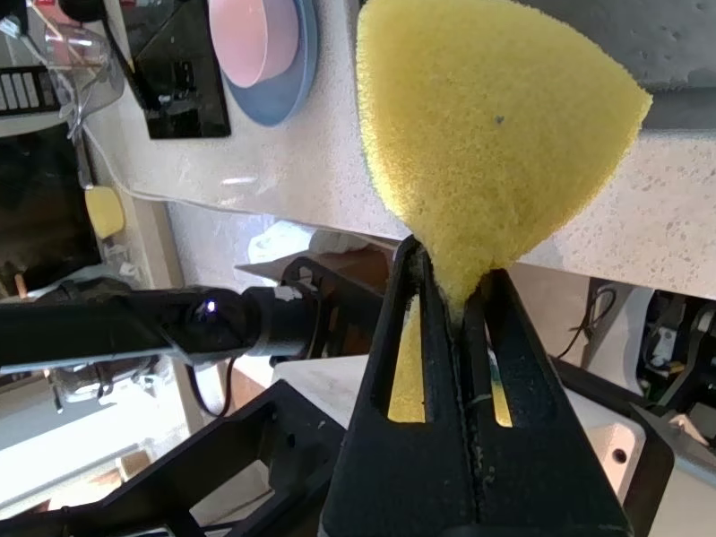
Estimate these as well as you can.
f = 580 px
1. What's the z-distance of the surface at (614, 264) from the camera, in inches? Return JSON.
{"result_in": 15.4}
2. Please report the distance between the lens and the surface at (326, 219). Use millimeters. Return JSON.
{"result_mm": 665}
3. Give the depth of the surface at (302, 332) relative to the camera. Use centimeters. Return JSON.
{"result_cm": 70.8}
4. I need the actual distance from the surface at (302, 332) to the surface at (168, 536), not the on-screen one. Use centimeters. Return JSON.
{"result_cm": 38.0}
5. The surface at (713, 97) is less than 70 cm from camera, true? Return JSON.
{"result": true}
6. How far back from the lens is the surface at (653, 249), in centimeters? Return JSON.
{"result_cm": 36.7}
